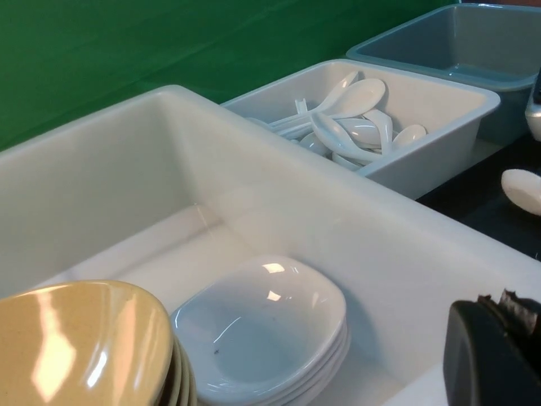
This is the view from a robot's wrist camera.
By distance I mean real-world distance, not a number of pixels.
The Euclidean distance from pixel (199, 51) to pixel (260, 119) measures 12.2 centimetres.
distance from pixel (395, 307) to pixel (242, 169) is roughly 20.1 centimetres
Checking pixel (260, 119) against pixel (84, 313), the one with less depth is pixel (84, 313).
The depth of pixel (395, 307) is 33.4 centimetres.
